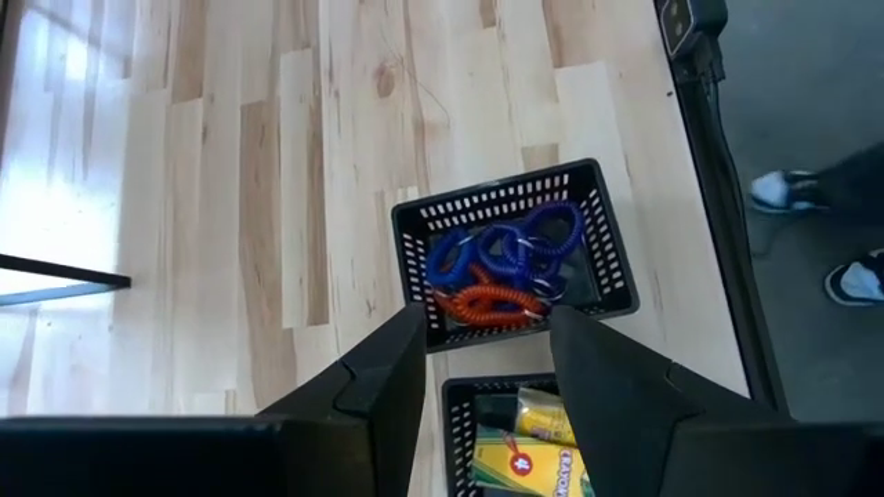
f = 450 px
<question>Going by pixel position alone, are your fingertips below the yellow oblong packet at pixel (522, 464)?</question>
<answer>no</answer>
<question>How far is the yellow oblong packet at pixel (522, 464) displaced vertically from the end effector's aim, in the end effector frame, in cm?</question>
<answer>18.6 cm down</answer>
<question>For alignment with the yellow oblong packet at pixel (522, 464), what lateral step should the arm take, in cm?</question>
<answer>4.3 cm to the right</answer>
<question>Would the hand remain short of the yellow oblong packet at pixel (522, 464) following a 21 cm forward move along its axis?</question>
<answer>no</answer>
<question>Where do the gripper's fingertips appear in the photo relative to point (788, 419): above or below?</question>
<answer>above</answer>
